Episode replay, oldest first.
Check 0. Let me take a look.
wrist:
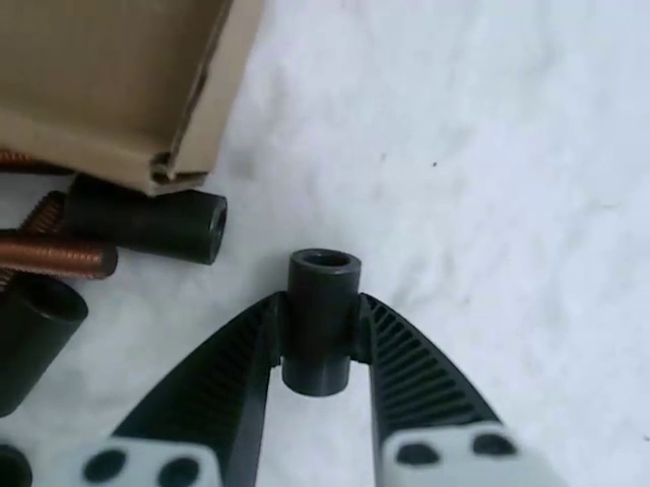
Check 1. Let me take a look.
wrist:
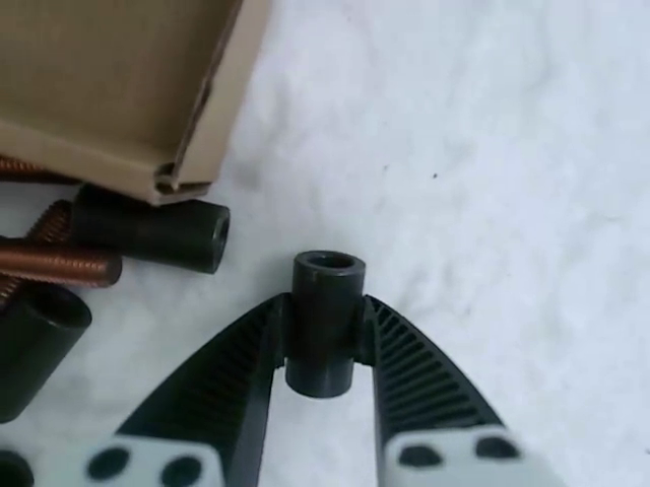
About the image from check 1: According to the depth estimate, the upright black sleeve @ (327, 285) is eleven centimetres from the camera.
